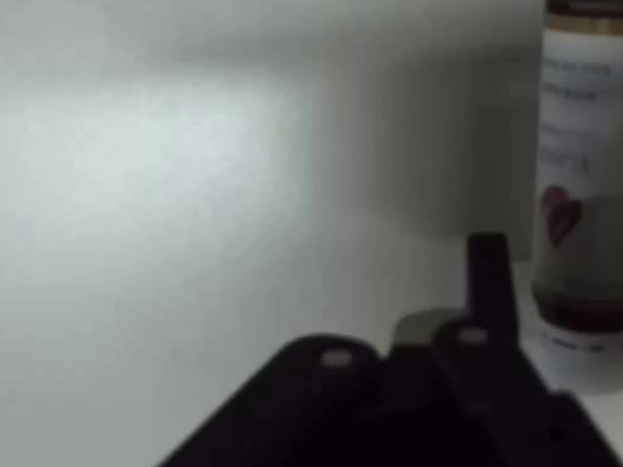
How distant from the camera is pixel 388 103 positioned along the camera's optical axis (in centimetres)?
18.3

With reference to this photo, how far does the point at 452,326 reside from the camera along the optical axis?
0.13 meters

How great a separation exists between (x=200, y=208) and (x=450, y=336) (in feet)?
0.27

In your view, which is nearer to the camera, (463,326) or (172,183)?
(463,326)

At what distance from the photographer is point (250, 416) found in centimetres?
10.9

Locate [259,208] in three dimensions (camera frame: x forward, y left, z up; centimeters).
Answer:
(19.4, 1.0, 0.5)

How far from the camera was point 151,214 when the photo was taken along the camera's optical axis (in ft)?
0.64

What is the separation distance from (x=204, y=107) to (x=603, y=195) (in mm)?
81

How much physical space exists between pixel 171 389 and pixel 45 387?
1.05 inches

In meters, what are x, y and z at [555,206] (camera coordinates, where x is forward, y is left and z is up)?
(0.162, -0.045, 0.005)

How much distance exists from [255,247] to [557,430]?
0.11 metres

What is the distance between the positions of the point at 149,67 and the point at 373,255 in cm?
5.9

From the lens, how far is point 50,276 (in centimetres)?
20.2

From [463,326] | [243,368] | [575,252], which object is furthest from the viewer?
[243,368]

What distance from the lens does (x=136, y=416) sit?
0.694 ft

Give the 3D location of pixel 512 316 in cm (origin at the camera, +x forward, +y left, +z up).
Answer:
(13.3, -3.0, -1.2)

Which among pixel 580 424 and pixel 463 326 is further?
pixel 463 326

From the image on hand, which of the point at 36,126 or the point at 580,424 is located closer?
the point at 580,424

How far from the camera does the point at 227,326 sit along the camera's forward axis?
0.20 meters

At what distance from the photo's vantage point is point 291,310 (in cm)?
20.0

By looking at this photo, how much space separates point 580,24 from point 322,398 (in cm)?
8.1

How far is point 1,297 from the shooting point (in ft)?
0.67

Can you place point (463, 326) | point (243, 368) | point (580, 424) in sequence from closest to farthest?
point (580, 424)
point (463, 326)
point (243, 368)
